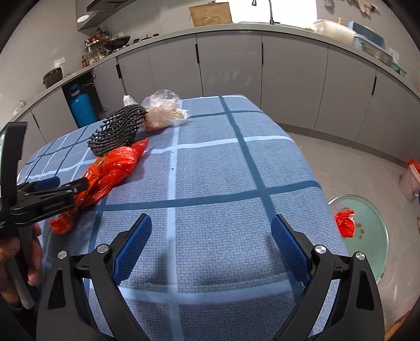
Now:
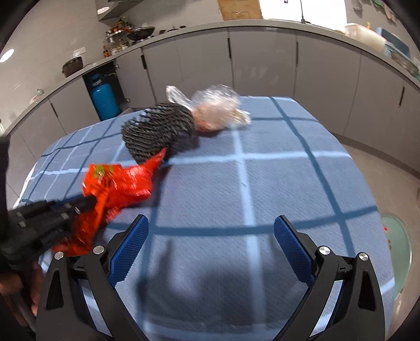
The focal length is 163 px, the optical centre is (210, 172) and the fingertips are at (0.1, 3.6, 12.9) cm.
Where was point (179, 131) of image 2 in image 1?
[130, 131]
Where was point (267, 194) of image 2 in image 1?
[191, 175]
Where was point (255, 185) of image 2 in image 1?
[181, 169]
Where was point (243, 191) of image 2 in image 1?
[171, 174]
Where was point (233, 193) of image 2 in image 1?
[163, 176]
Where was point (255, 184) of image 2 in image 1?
[182, 168]
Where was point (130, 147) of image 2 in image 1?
[94, 147]
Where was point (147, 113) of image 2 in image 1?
[108, 120]
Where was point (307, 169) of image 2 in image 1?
[235, 152]
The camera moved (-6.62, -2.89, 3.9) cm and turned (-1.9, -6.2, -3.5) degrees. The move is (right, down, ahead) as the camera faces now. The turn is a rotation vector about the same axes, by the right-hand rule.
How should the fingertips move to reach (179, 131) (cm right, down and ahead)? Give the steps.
In image 1: (130, 131)
Lens distortion: too large to triangulate
Estimated depth ≈ 21.4 cm
Right of the camera ≈ -4.2 cm
Down from the camera ≈ -5.6 cm
Offset = (right, down, depth) − fingertips = (-4.2, -5.6, 21.4) − (0.1, 3.6, 12.9) = (-4.3, -9.2, 8.5) cm
If I closed now, would that point be between the fingertips? no
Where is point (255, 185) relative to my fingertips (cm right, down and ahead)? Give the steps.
In image 1: (181, 169)
Lens distortion: small
With the camera's turn undone = (181, 169) rotated by (1.9, 6.2, 3.5) degrees = (199, 162)
Parallax in x = 199 − 255 = -56 px
Pixels from centre = 199 − 210 = -11 px
Depth = (focal length × move right − pixels from centre × move ahead) ÷ parallax = (163 × (-6.62) − (-11) × 3.9) ÷ (-56) = (-1079.06 − (-42.9)) ÷ (-56) = -1036.16 ÷ (-56) = 18.5 cm
Right of the camera ≈ 5.3 cm
Down from the camera ≈ 1.6 cm
Offset = (right, down, depth) − fingertips = (5.3, 1.6, 18.5) − (0.1, 3.6, 12.9) = (5.2, -2.0, 5.6) cm
If I closed now, would that point be between the fingertips? no
